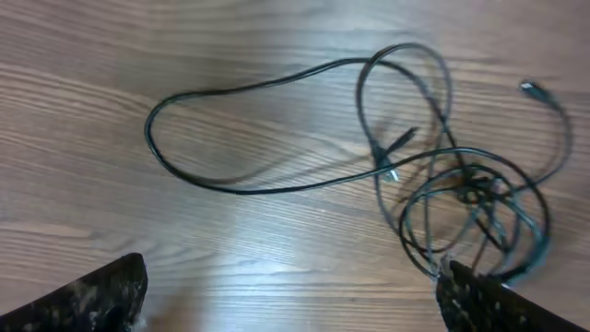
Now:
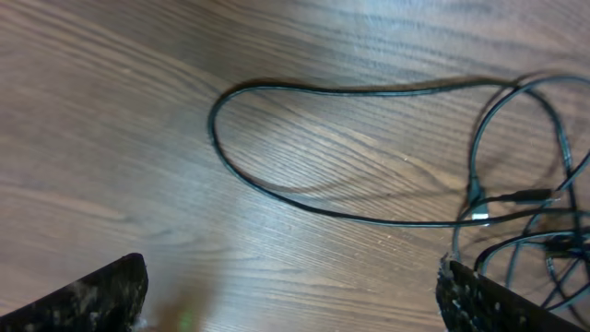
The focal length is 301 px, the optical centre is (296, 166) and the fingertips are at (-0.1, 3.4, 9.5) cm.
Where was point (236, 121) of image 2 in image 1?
[168, 130]
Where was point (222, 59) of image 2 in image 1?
[147, 82]
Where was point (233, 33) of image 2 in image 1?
[151, 61]
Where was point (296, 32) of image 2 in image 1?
[195, 52]
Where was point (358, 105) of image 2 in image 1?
[258, 99]
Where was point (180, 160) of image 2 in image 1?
[129, 171]
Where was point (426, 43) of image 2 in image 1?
[295, 43]
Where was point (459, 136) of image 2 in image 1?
[348, 109]
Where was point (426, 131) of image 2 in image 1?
[319, 110]
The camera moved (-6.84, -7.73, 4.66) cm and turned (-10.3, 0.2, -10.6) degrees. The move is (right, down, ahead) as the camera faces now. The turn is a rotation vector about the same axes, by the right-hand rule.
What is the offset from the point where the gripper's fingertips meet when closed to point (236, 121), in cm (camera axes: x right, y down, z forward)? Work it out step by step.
In image 1: (168, 130)
Lens distortion: small
Corrected for the turn = (168, 130) rotated by (10.3, -0.2, 10.6) degrees = (175, 49)
Parallax in y = 49 - 121 = -72 px
Pixels from centre = 49 - 166 = -117 px
Depth = (focal length × move down - pixels from centre × move ahead) / parallax = (301 × (-7.73) - (-117) × 4.66) / (-72) = (-2326.73 - (-545.22)) / (-72) = -1781.51 / (-72) = 24.7 cm
Right of the camera = (x - centre x) × depth / focal length = (236 - 296) × 24.7 / 301 = -4.9 cm
Down from the camera = (y - centre y) × depth / focal length = (121 - 166) × 24.7 / 301 = -3.7 cm
Offset = (right, down, depth) - fingertips = (-4.9, -3.7, 24.7) - (-0.1, 3.4, 9.5) = (-4.8, -7.1, 15.2) cm
Between the fingers? no
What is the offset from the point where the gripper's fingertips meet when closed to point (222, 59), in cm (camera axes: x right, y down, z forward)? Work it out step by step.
In image 1: (147, 82)
Lens distortion: small
Corrected for the turn = (147, 82) rotated by (10.3, -0.2, 10.6) degrees = (158, -9)
Parallax in y = -9 - 59 = -68 px
Pixels from centre = -9 - 166 = -175 px
Depth = (focal length × move down - pixels from centre × move ahead) / parallax = (301 × (-7.73) - (-175) × 4.66) / (-68) = (-2326.73 - (-815.5)) / (-68) = -1511.23 / (-68) = 22.2 cm
Right of the camera = (x - centre x) × depth / focal length = (222 - 296) × 22.2 / 301 = -5.5 cm
Down from the camera = (y - centre y) × depth / focal length = (59 - 166) × 22.2 / 301 = -7.9 cm
Offset = (right, down, depth) - fingertips = (-5.5, -7.9, 22.2) - (-0.1, 3.4, 9.5) = (-5.4, -11.3, 12.7) cm
Between the fingers? no
